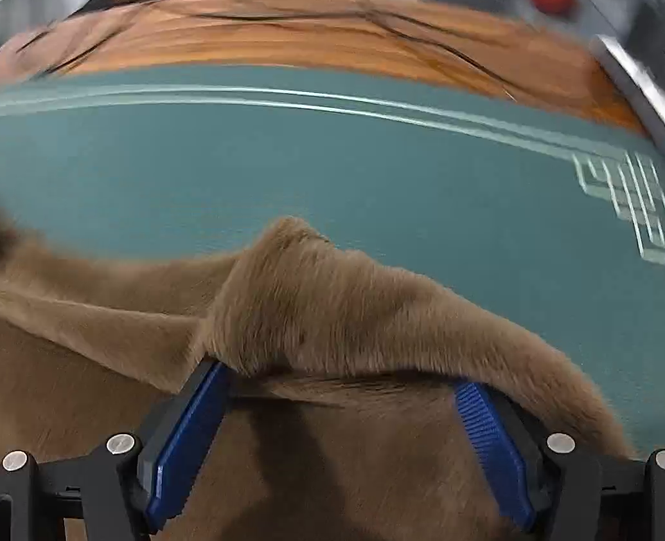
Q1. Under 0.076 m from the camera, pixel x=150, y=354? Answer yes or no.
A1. No

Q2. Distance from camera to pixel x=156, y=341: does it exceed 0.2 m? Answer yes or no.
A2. No

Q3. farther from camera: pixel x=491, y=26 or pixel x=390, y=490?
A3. Pixel x=491, y=26

